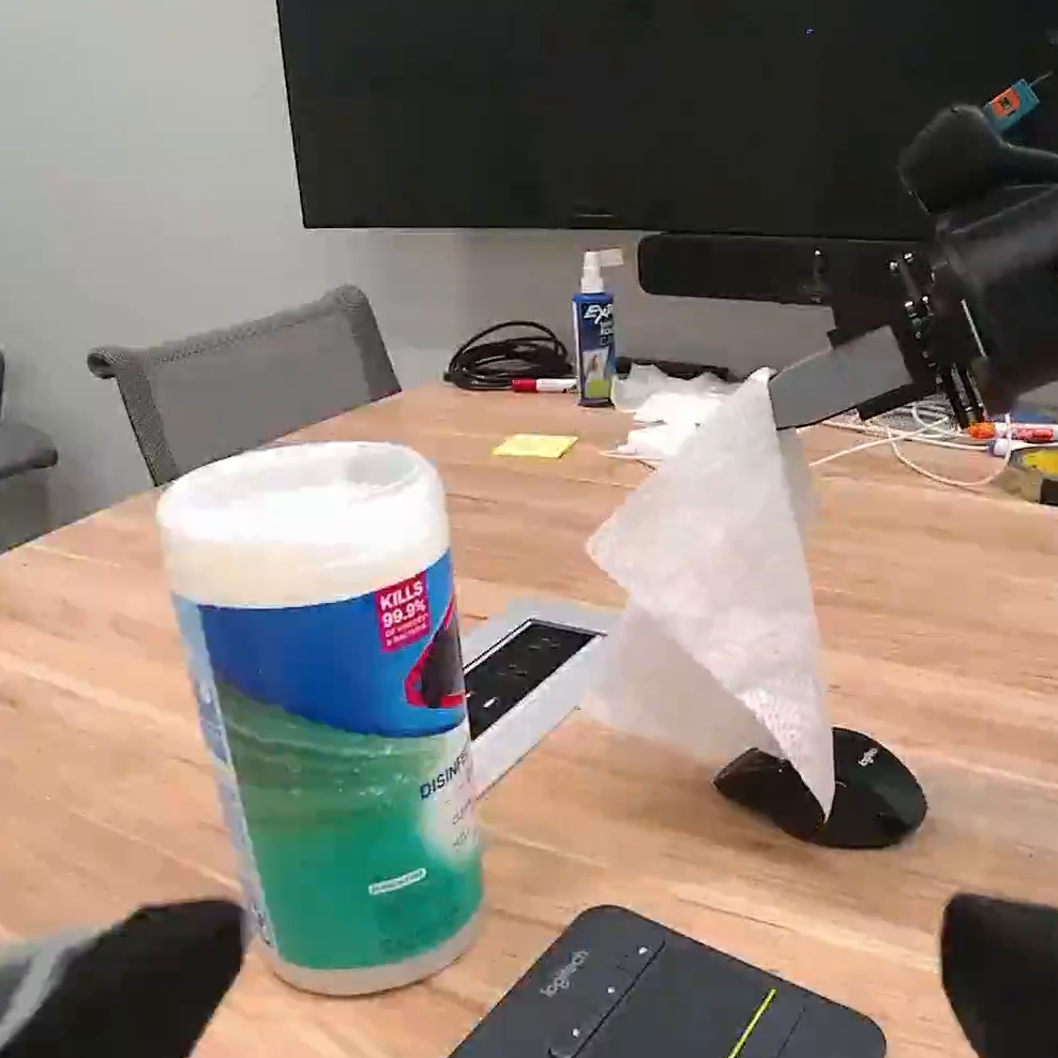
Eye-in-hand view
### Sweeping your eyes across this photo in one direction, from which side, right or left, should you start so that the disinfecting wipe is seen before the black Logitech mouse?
left

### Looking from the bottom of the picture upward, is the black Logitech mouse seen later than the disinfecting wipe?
no

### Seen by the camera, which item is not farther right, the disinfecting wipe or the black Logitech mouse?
the disinfecting wipe

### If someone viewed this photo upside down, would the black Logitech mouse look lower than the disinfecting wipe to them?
no

